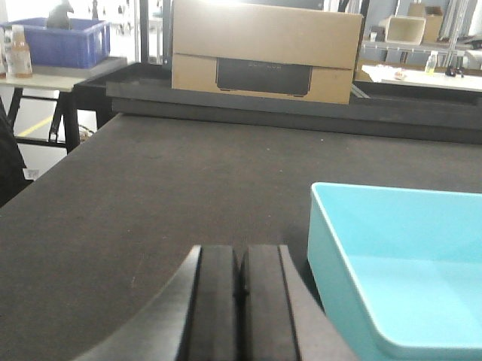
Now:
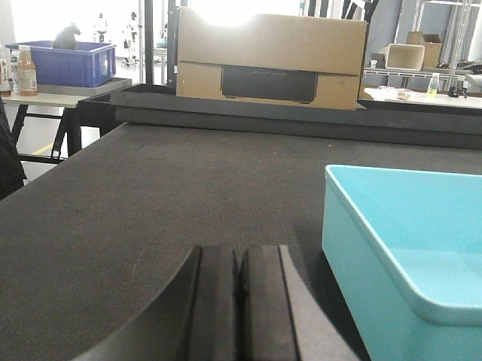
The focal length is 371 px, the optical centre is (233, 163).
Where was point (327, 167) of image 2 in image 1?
[313, 185]
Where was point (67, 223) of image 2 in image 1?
[69, 232]
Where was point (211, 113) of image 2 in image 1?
[206, 106]
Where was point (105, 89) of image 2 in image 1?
[100, 70]
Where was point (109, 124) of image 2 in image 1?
[105, 108]
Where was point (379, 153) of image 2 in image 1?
[369, 149]
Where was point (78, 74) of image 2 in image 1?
[73, 56]
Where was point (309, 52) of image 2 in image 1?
[305, 45]
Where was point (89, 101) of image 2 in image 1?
[85, 85]
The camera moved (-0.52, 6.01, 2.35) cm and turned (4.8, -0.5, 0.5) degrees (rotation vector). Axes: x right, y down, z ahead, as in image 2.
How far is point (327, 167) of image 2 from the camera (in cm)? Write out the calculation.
In image 1: (313, 185)
Lens distortion: small
With the camera's turn undone = (313, 185) rotated by (-4.8, 0.5, -0.5) degrees = (317, 216)
Parallax in y = 216 - 167 = 49 px
Pixels from centre = 216 - 163 = 53 px
Depth = (focal length * move down - pixels from centre * move ahead) / parallax = (371 * 6.01 - 53 * 2.35) / 49 = (2229.71 - 124.55) / 49 = 2105.16 / 49 = 43.0 cm
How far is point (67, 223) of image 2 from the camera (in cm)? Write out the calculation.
In image 1: (69, 232)
Lens distortion: small
With the camera's turn undone = (69, 232) rotated by (-4.8, 0.5, -0.5) degrees = (70, 266)
Parallax in y = 266 - 223 = 43 px
Pixels from centre = 266 - 163 = 103 px
Depth = (focal length * move down - pixels from centre * move ahead) / parallax = (371 * 6.01 - 103 * 2.35) / 43 = (2229.71 - 242.05) / 43 = 1987.66 / 43 = 46.2 cm
